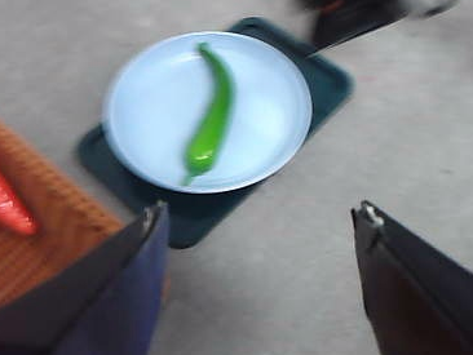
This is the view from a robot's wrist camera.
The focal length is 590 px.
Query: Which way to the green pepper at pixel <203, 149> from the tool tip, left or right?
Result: Left
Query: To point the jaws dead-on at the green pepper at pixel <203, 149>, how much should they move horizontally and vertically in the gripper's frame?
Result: Left 5.7 cm, down 16.3 cm
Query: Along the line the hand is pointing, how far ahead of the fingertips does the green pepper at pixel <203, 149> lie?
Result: 40.0 cm
